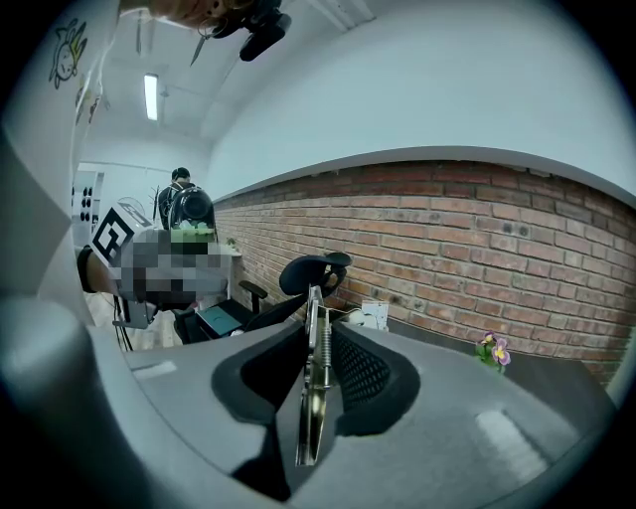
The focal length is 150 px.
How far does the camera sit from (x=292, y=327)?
0.310 feet

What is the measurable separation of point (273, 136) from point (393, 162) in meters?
0.878

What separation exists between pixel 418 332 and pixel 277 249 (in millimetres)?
989

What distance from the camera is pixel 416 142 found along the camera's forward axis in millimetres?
391

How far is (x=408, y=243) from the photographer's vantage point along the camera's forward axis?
545 mm

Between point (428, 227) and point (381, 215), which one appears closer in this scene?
point (428, 227)

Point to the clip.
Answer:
(312,393)

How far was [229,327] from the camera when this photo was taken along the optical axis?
2.118 ft

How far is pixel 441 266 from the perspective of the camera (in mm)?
465

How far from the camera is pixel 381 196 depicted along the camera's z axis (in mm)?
616

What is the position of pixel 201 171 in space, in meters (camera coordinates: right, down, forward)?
(-2.513, -1.657, 2.521)

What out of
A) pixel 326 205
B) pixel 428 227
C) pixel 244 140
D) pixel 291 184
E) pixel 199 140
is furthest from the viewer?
pixel 199 140

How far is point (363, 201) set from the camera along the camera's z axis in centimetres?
67.0

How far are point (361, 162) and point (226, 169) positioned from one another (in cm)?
189.4

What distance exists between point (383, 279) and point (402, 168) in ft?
1.590

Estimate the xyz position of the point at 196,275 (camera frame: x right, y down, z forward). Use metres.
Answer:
(-0.158, 0.034, 0.161)

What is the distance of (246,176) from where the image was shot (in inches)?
47.84

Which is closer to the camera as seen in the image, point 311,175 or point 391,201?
point 391,201
